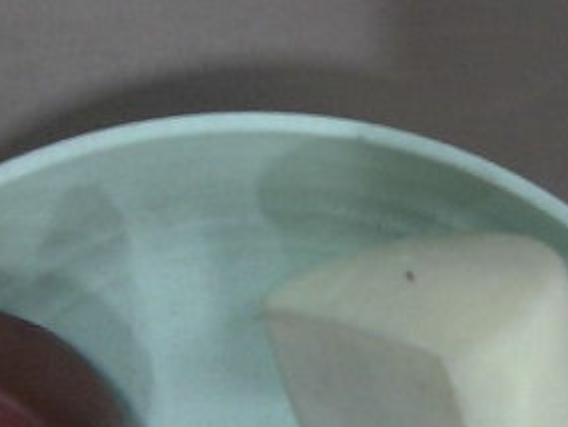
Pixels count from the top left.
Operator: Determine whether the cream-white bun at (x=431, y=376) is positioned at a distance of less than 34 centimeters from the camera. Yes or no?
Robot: yes
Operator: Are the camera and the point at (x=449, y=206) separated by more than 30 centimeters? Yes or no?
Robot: no
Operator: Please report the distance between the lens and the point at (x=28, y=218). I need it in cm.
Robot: 17.3
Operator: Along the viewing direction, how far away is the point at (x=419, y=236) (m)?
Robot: 0.179
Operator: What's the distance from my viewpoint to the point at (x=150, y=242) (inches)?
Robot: 7.2
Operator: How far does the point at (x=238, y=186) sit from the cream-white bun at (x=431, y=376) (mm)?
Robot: 51
